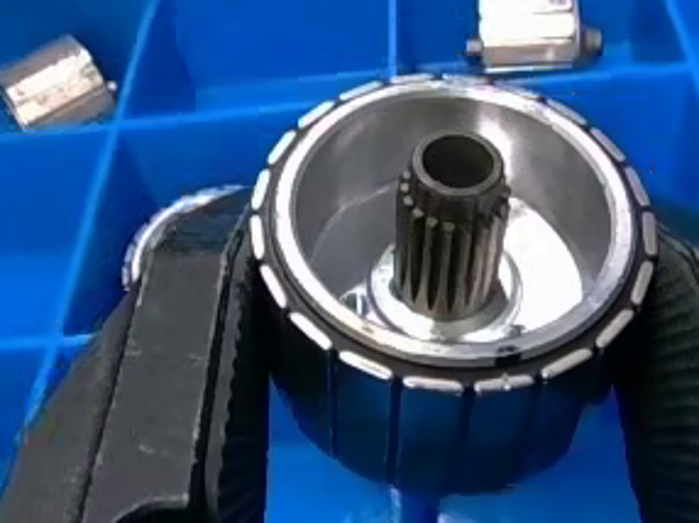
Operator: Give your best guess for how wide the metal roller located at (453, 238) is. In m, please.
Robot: About 0.033 metres
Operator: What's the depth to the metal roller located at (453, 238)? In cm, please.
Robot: About 7.6 centimetres
